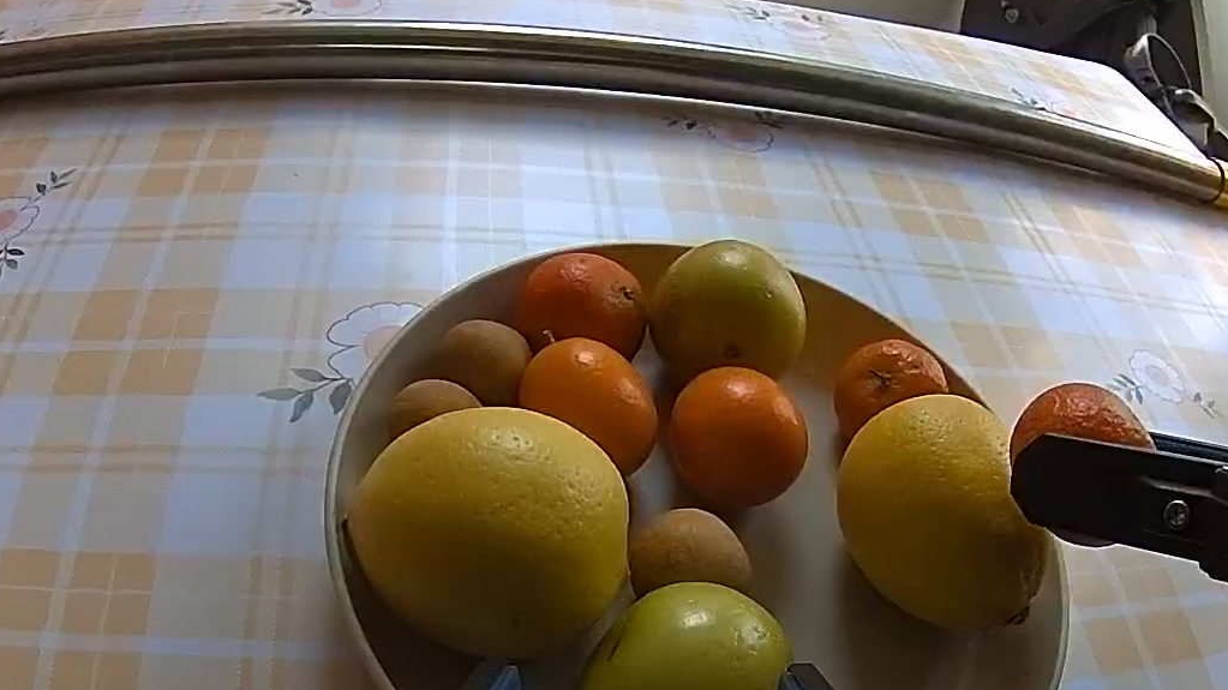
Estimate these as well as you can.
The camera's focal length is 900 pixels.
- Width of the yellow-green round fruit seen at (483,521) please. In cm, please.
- about 5.7 cm
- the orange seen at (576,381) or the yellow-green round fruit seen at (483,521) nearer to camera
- the yellow-green round fruit
